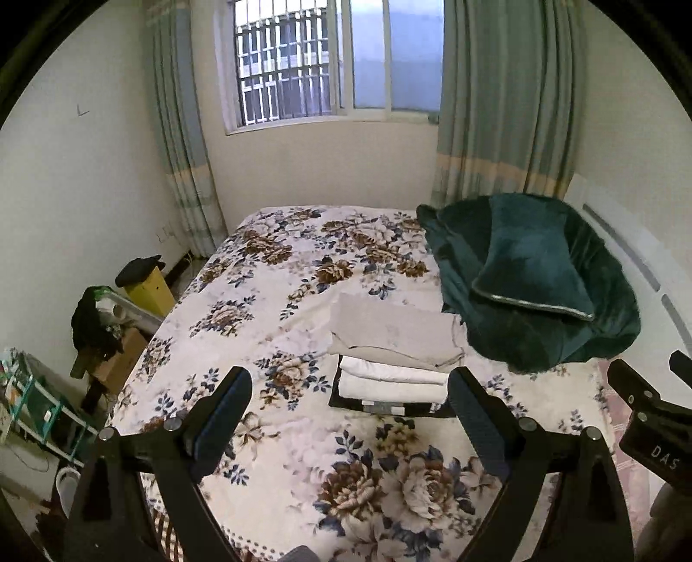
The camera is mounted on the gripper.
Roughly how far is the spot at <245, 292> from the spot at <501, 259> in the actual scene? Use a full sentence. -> A straight line from the spot at <245, 292> to the spot at <501, 259> would be 893 mm long.
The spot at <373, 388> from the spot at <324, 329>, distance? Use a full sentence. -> From the spot at <373, 388> to the spot at <324, 329> it is 303 mm.
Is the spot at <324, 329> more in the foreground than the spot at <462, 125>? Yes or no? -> yes
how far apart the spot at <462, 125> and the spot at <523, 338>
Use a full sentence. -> Measured in 3D, the distance from the spot at <462, 125> to the spot at <523, 338> is 1122 mm.
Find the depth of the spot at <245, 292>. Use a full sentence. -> In this image, the depth of the spot at <245, 292> is roughly 949 mm.
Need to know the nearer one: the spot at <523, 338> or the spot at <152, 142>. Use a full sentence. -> Comparing the spot at <523, 338> with the spot at <152, 142>, the nearer to the camera is the spot at <523, 338>.
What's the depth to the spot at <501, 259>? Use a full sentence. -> Relative to the camera, the spot at <501, 259> sits at a depth of 715 mm.
